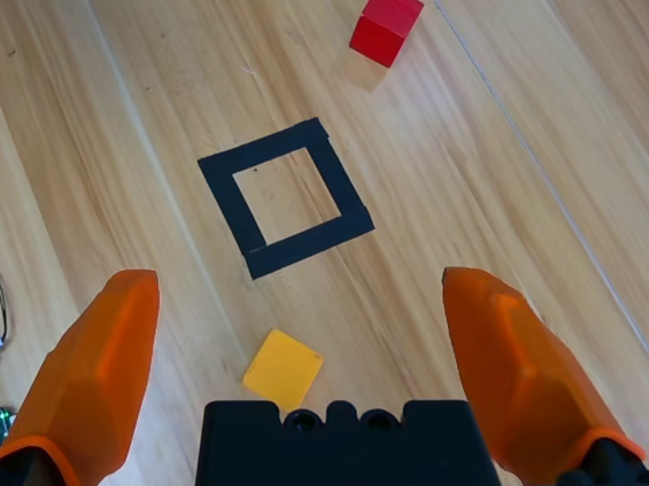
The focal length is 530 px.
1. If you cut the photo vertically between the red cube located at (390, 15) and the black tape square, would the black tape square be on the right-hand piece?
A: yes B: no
B
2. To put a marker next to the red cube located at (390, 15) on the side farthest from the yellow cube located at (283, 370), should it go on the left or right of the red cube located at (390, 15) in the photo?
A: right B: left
A
